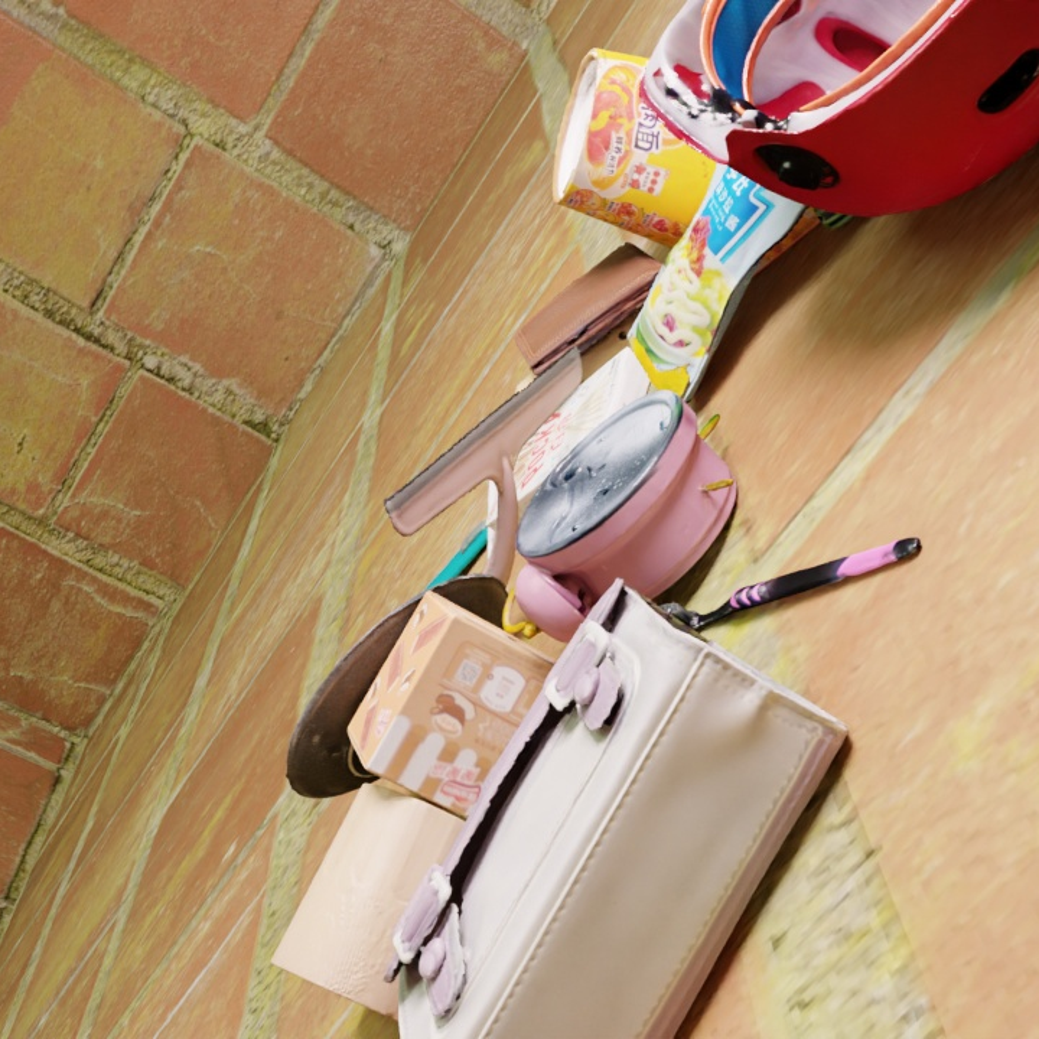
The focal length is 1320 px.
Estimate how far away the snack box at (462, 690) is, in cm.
73.3
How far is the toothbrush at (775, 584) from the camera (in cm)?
59.2
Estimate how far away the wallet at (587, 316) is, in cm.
96.9
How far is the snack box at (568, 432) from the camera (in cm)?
94.2
